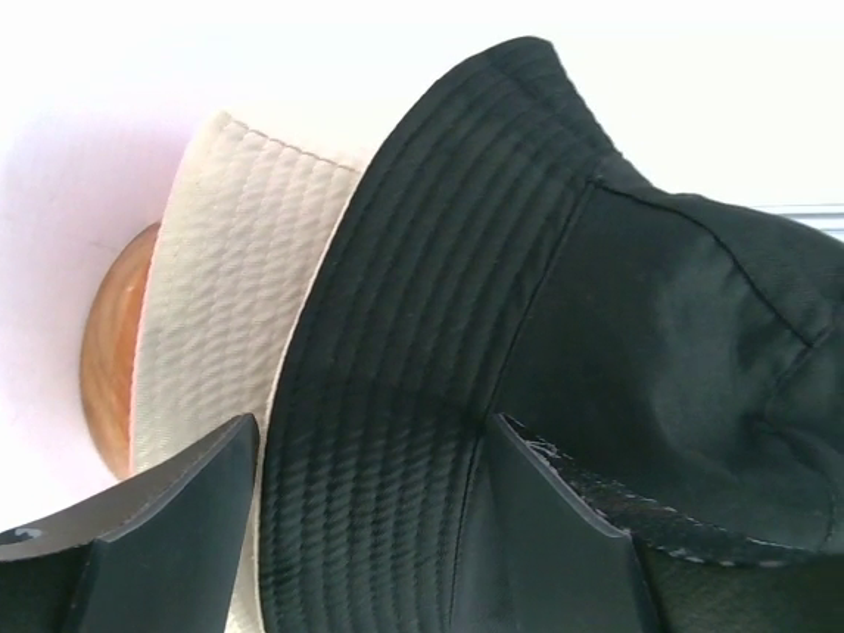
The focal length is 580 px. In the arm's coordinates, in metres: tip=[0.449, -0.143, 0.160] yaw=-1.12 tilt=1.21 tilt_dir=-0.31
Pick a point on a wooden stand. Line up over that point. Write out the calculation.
Wooden stand: pixel (115, 345)
Going straight down, the gripper lands at: (349, 433)
Offset right in the image ≈ 0.037 m, after correcting for the viewing angle (in raw pixels, the point is left of the landing spot)
Offset up in the image ≈ 0.013 m
Image right, in the arm's axes = (cos(yaw), sin(yaw)) = (cos(-1.12), sin(-1.12)) = (0.436, -0.900)
Image up, in the arm's axes = (-sin(yaw), cos(yaw)) = (0.900, 0.436)
Move = offset right * image right + offset up * image up = 0.037 * (0.436, -0.900) + 0.013 * (0.900, 0.436) = (0.028, -0.028) m
Target = tip + move = (0.449, -0.143) + (0.028, -0.028) = (0.477, -0.171) m
Length of the move = sqrt(0.028^2 + (-0.028)^2) = 0.040 m
Lined up already (within 0.02 m)? 0.040 >= 0.02, so no
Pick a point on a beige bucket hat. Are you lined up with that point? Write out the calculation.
Beige bucket hat: pixel (220, 295)
Going straight down, the gripper lands at: (349, 433)
Offset right in the image ≈ -0.009 m
Offset up in the image ≈ 0.035 m
Image right, in the arm's axes = (cos(yaw), sin(yaw)) = (cos(-1.12), sin(-1.12)) = (0.436, -0.900)
Image up, in the arm's axes = (-sin(yaw), cos(yaw)) = (0.900, 0.436)
Move = offset right * image right + offset up * image up = -0.009 * (0.436, -0.900) + 0.035 * (0.900, 0.436) = (0.028, 0.023) m
Target = tip + move = (0.449, -0.143) + (0.028, 0.023) = (0.477, -0.120) m
Length of the move = sqrt(0.028^2 + 0.023^2) = 0.036 m
Lined up (within 0.02 m)? 0.036 >= 0.02, so no
